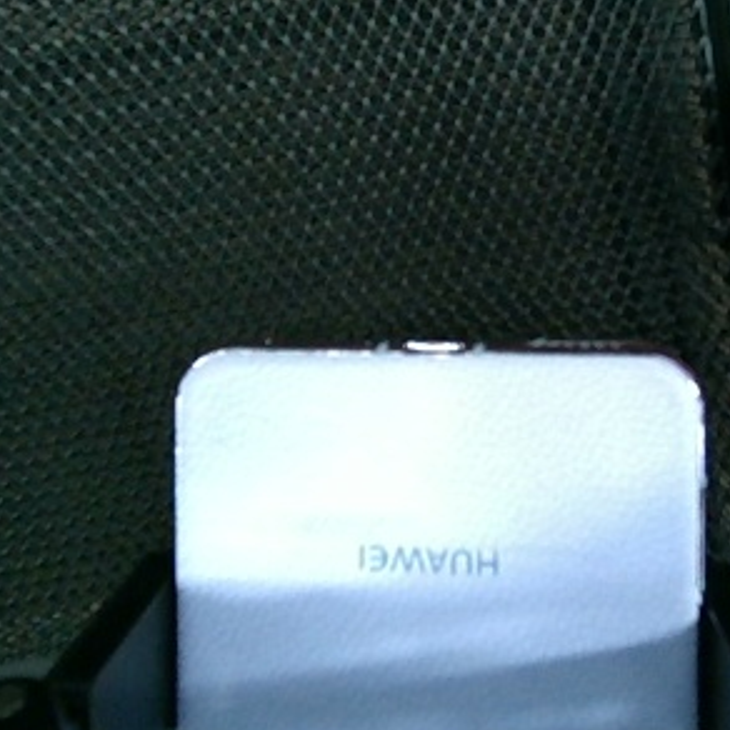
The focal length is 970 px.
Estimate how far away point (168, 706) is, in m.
0.14
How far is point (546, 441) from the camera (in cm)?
12.8
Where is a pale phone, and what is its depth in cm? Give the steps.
Position in the image: (438, 598)
Endpoints: (176, 592), (706, 592)
Size in the image = 706 - 176 = 530 px
Physical size ≈ 7.3 cm
Distance from the camera = focal length · physical size / size in the image = 970 · 7.3 / 530 = 13.4 cm
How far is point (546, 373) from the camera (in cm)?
12.8
